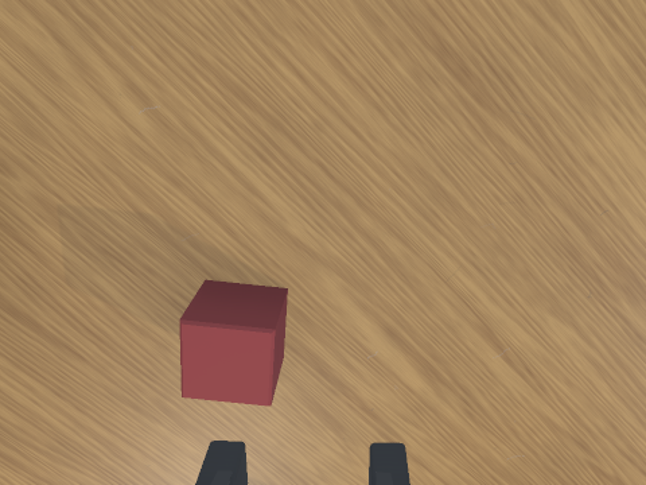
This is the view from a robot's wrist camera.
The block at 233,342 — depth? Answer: 243 mm
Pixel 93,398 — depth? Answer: 315 mm
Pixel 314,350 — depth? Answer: 291 mm
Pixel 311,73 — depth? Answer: 237 mm
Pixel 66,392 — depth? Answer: 315 mm
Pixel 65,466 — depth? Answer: 337 mm
